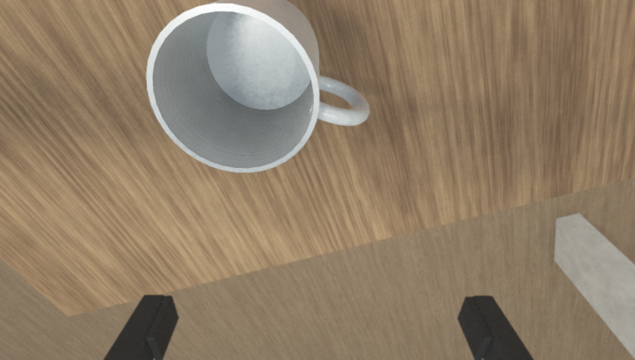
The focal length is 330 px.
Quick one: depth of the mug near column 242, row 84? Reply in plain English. In this image, the depth of the mug near column 242, row 84 is roughly 0.270 meters.
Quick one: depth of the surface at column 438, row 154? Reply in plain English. In this image, the depth of the surface at column 438, row 154 is roughly 0.308 meters.
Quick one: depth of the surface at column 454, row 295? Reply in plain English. In this image, the depth of the surface at column 454, row 295 is roughly 1.524 meters.
